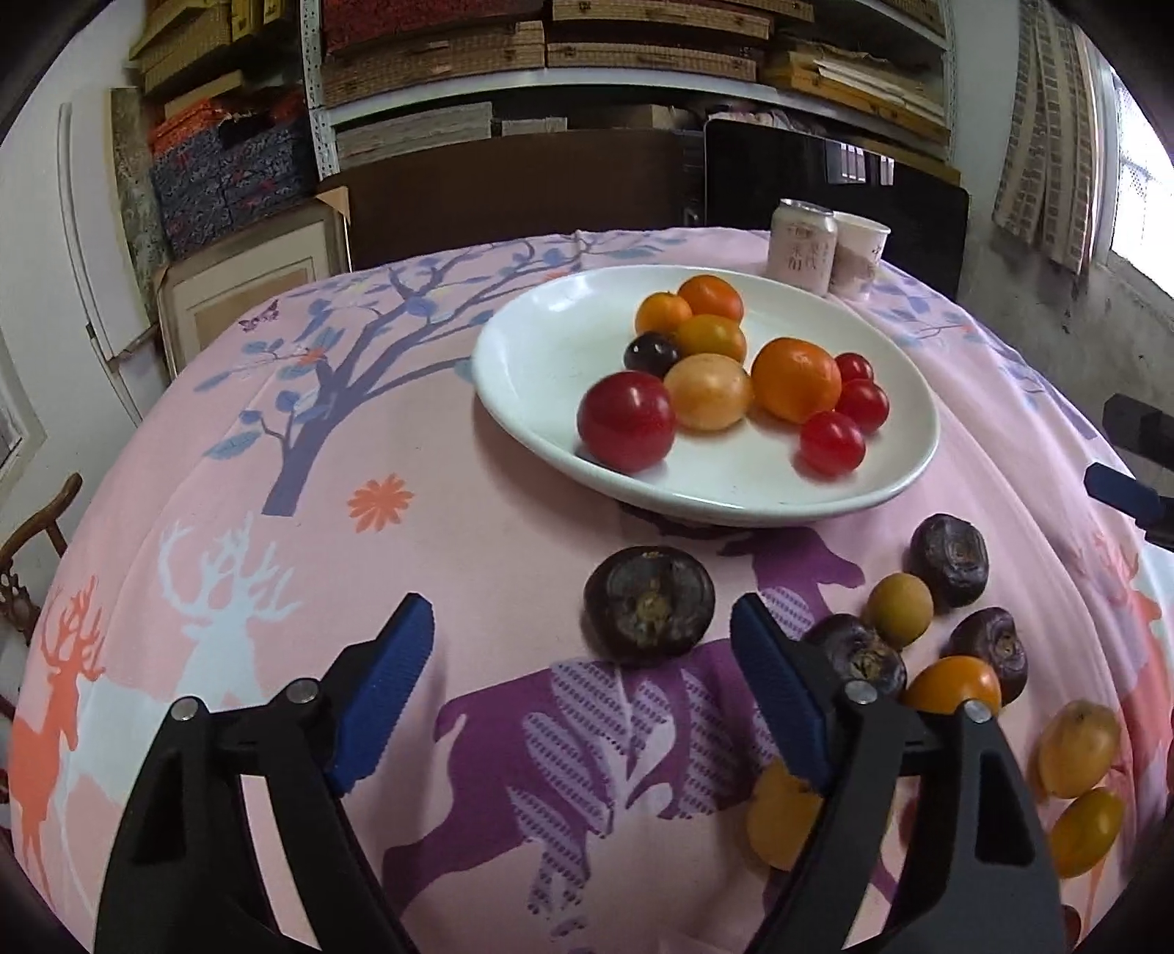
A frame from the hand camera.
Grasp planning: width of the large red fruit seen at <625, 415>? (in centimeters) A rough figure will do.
Somewhere near 4 cm.

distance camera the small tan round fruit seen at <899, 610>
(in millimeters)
120 mm or so.

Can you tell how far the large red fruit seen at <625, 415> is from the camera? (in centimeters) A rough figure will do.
Estimated at 17 cm.

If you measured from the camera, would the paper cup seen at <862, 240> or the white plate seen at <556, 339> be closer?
The white plate is closer.

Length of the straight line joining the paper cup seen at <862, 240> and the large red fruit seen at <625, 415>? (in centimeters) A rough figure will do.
Best guess: 36 cm.

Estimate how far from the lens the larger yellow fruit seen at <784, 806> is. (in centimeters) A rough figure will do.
Its depth is about 8 cm.

